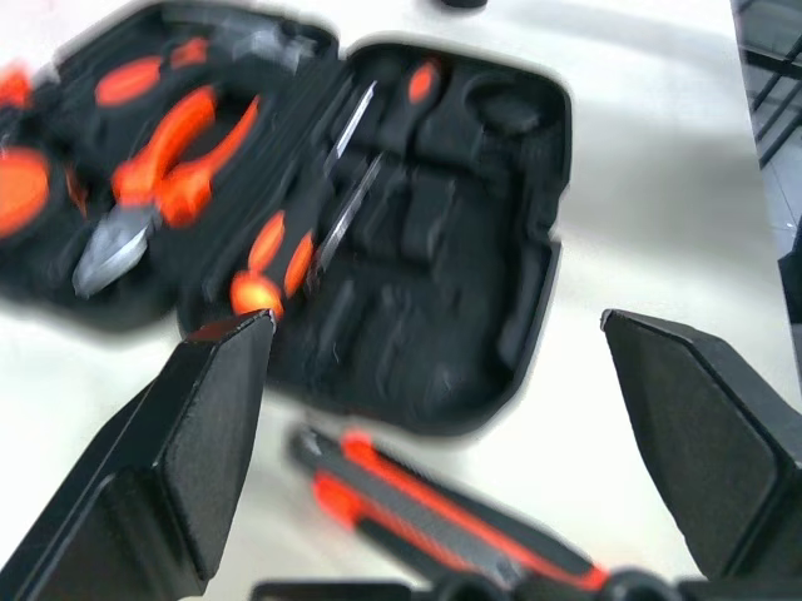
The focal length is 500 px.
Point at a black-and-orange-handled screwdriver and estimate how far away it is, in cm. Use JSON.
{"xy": [441, 531], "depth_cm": 14.7}
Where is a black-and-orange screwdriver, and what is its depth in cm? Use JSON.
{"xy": [282, 257], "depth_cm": 18.0}
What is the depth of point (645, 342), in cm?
8.7
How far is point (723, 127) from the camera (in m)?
0.271
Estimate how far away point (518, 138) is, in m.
0.224
